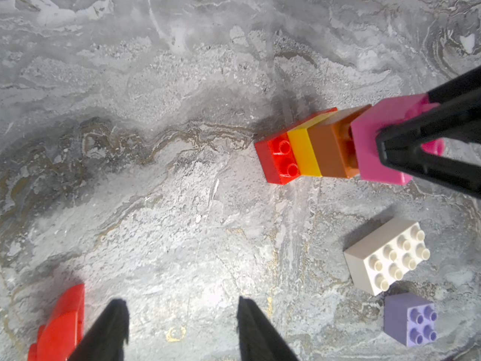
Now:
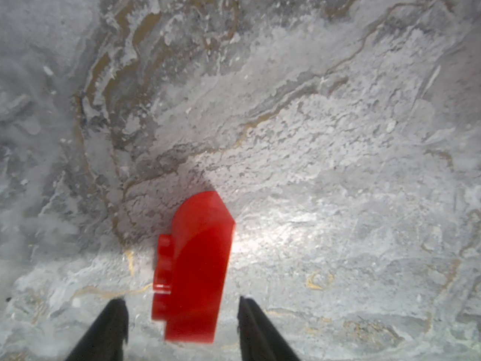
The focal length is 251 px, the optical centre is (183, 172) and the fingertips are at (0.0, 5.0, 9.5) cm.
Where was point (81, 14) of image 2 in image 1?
out of view
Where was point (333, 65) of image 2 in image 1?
[151, 189]
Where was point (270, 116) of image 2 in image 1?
[115, 226]
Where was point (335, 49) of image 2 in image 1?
[150, 180]
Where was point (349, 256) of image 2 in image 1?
[193, 311]
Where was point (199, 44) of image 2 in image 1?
[58, 190]
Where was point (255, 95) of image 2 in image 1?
[102, 214]
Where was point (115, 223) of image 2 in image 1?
[6, 323]
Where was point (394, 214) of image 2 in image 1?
[217, 274]
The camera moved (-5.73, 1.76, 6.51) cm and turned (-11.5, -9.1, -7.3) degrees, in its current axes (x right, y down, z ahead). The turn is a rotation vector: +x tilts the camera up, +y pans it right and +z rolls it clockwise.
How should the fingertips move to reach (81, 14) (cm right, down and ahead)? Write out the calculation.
In image 1: out of view, so can't triangulate
Depth ≈ 9.4 cm
Right of the camera ≈ -3.8 cm
Down from the camera ≈ -5.5 cm
From the fingertips = (right, down, depth) − fingertips = (-3.8, -5.5, 9.4) − (0.0, 5.0, 9.5) = (-3.8, -10.5, -0.1) cm
If I closed now, would that point be between the fingertips? no
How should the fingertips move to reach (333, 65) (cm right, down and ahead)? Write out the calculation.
In image 1: (151, 189)
Lens distortion: small
Corrected for the turn = (151, 189) rotated by (11.5, 9.1, 7.3) degrees = (192, 137)
Disparity in x = 192 − 333 = -141 px
Pixels from centre = 192 − 183 = 9 px
Depth = (focal length × move right − pixels from centre × move ahead) / disparity = (251 × (-5.73) − 9 × 6.51) / (-141) = (-1438.23 − 58.59) / (-141) = -1496.82 / (-141) = 10.6 cm
Right of the camera ≈ 6.3 cm
Down from the camera ≈ -4.2 cm
From the fingertips = (right, down, depth) − fingertips = (6.3, -4.2, 10.6) − (0.0, 5.0, 9.5) = (6.3, -9.2, 1.1) cm
If I closed now, would that point be between the fingertips? no
